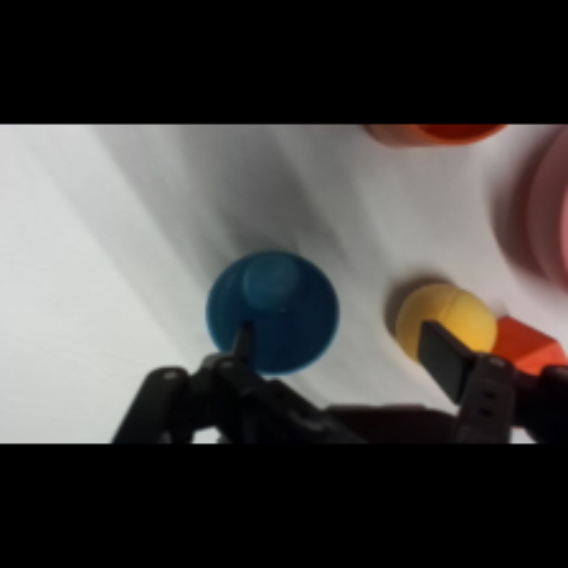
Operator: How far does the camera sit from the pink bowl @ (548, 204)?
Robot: Approx. 19.7 centimetres.
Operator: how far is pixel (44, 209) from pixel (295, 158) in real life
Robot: Approx. 20.6 centimetres.
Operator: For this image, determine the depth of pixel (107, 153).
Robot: Approx. 23.6 centimetres.
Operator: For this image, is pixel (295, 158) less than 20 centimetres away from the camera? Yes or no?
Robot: No.
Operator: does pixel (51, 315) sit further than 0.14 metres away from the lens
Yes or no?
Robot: Yes.
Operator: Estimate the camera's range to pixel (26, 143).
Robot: Approx. 23.4 centimetres.
